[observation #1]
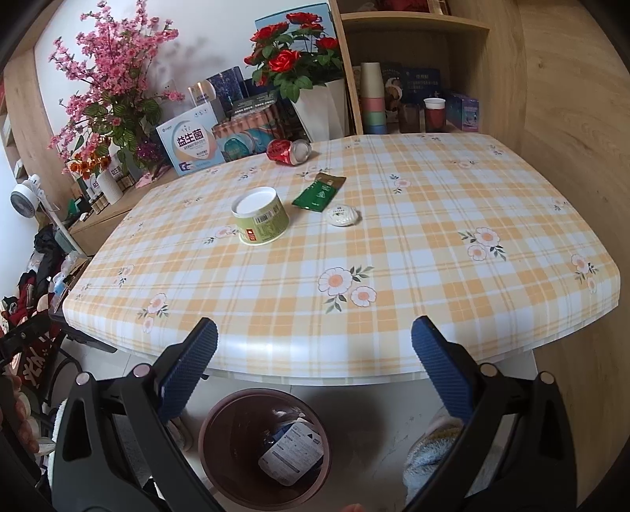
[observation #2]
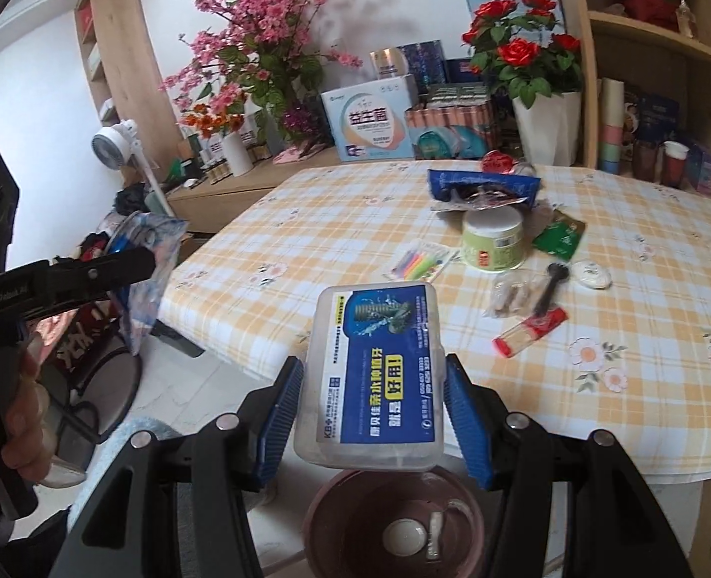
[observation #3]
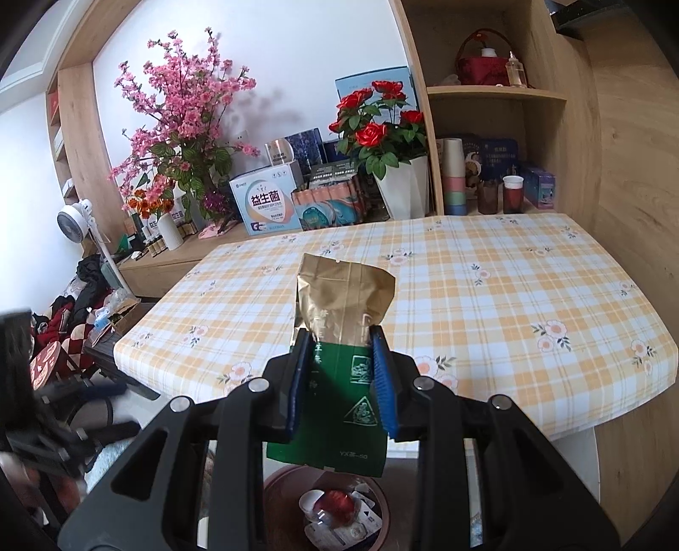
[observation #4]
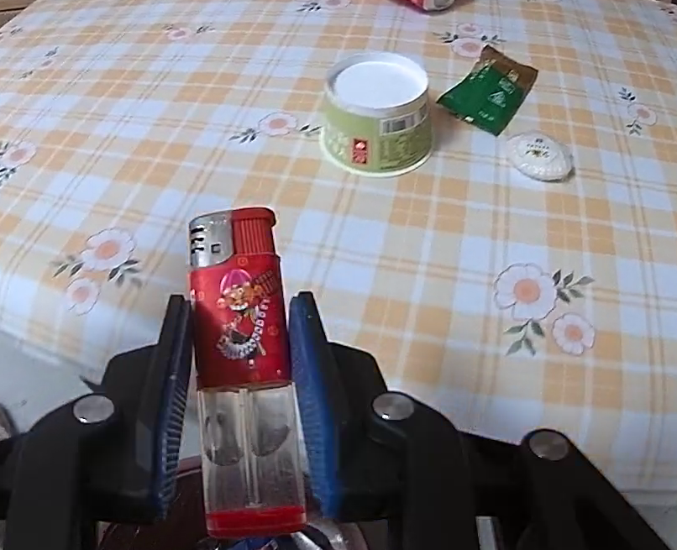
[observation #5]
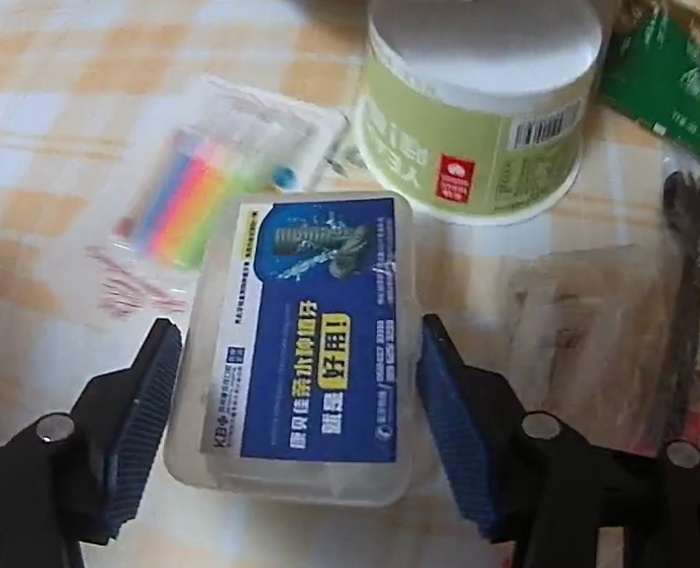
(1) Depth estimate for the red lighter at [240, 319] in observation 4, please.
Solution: 12.5 centimeters from the camera.
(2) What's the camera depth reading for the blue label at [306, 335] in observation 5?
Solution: The depth is 11.4 centimeters.
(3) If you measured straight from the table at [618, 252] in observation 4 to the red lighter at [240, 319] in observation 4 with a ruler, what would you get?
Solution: Somewhere around 27.6 centimeters.
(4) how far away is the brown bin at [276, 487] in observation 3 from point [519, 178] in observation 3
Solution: roughly 99.2 centimeters
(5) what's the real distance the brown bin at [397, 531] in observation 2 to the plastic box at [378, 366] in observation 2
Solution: roughly 62.2 centimeters
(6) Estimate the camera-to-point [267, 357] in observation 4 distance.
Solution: Depth: 12.3 centimeters.
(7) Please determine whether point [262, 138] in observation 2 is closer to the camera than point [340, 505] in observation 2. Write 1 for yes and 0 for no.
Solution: 0
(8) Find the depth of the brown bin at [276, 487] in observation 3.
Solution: 39.0 centimeters or so.
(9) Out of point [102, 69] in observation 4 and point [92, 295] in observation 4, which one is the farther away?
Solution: It would be point [102, 69] in observation 4.
